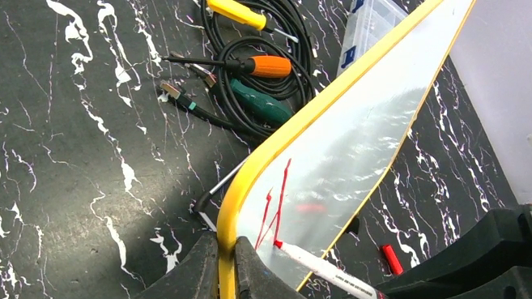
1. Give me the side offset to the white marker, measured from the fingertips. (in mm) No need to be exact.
57 to the right
